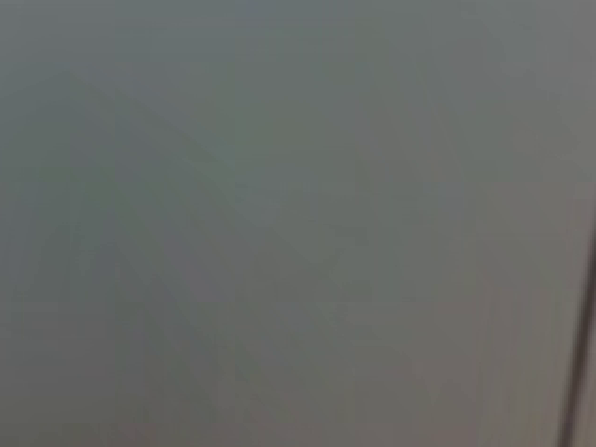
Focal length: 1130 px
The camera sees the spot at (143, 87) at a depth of 17.4 in.
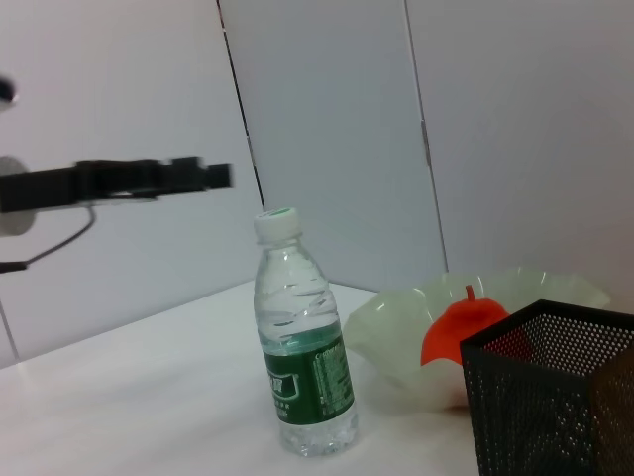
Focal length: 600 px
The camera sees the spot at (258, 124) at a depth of 35.9 in.
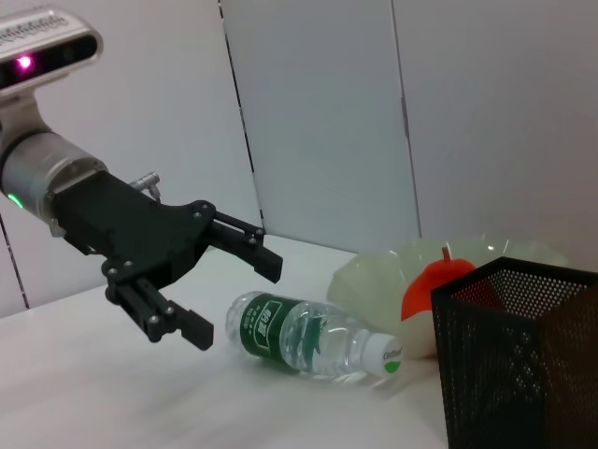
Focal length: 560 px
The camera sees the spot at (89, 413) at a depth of 19.7 in.
